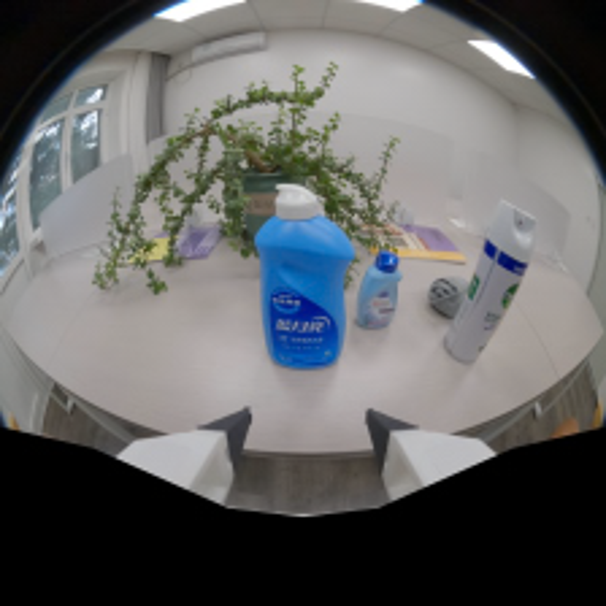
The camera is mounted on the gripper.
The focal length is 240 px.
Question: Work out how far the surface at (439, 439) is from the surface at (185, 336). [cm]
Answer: 32.2 centimeters

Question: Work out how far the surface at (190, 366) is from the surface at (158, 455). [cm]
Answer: 22.2 centimeters

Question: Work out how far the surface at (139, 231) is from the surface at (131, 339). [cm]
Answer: 20.2 centimeters

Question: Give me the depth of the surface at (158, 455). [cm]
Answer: 6.4 centimeters

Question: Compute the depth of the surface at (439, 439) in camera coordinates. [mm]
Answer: 77 millimeters

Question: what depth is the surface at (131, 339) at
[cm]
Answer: 29.5 centimeters

